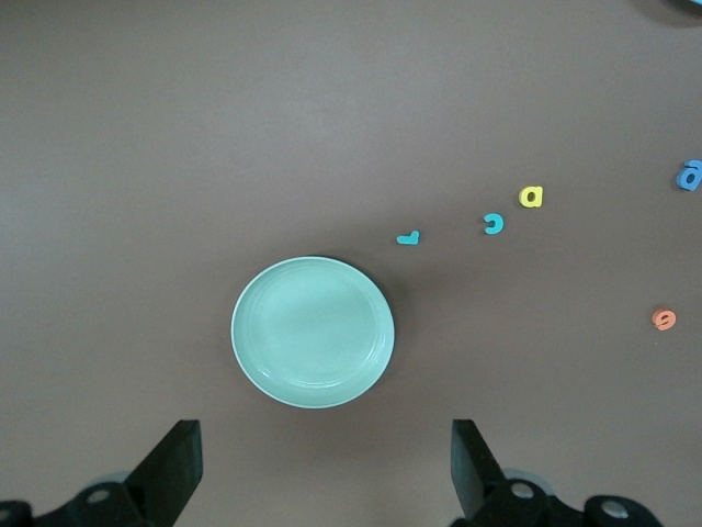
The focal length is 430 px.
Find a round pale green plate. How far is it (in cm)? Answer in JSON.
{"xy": [313, 328], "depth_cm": 53.8}
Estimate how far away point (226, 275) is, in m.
0.525
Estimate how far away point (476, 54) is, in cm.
46.5
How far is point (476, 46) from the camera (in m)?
0.463
